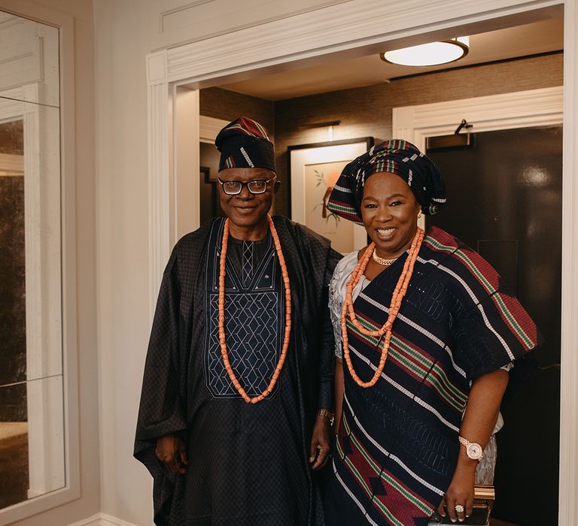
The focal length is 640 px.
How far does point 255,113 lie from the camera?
4543 millimetres

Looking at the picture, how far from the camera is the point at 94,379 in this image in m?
3.08

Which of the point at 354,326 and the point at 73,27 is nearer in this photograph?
the point at 354,326

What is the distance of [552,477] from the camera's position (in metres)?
3.50

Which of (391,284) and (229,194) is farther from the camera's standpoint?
(229,194)

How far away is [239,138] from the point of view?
218cm

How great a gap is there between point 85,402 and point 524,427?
92.2 inches

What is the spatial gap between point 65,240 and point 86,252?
13cm

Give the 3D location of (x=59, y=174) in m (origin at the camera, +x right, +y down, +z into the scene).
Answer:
(-1.04, -0.40, 2.93)

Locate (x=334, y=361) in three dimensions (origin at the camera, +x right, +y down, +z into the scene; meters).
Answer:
(0.16, 0.35, 2.30)

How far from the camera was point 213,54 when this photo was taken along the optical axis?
8.60 ft

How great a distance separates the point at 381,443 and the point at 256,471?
519 millimetres

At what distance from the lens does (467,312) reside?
5.67 feet

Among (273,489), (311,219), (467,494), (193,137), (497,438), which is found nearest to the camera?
(467,494)

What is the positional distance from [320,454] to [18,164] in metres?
1.76

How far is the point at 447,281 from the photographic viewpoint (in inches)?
69.1

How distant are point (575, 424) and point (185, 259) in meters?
1.36

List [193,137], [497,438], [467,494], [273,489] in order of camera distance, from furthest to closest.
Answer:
[497,438]
[193,137]
[273,489]
[467,494]

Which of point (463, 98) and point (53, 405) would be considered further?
point (463, 98)

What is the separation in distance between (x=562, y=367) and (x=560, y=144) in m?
1.97

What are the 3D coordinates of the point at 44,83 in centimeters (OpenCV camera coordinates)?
(-108, -80, 286)

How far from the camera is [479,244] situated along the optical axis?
3707mm

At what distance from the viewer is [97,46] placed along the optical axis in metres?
3.04
